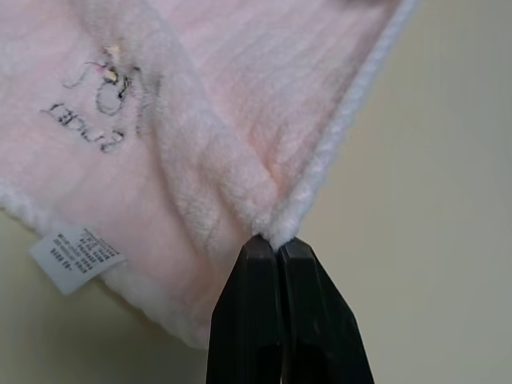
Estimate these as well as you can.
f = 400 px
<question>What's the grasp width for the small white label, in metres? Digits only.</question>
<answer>0.024</answer>
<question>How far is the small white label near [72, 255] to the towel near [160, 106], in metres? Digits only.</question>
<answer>0.074</answer>
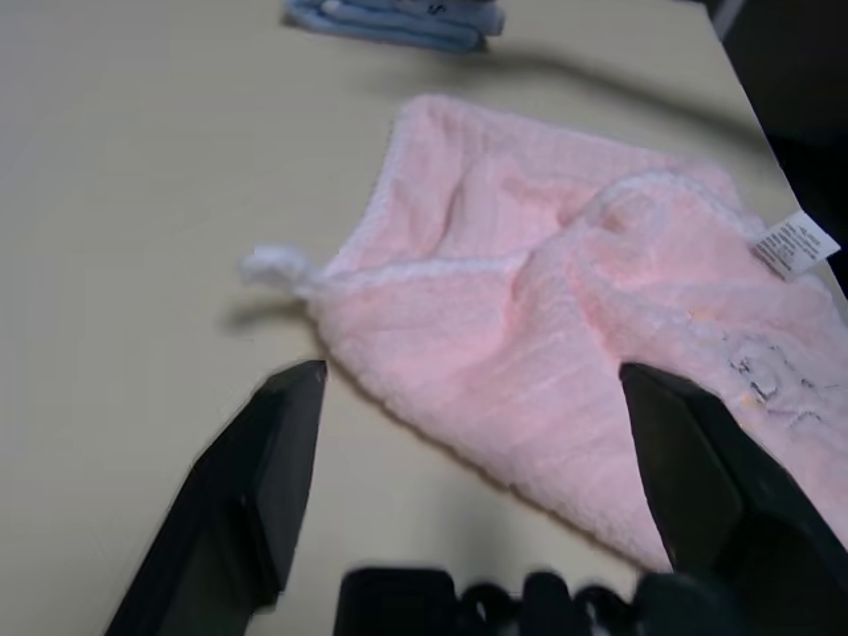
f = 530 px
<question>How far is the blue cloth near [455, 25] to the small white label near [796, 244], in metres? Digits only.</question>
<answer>0.311</answer>
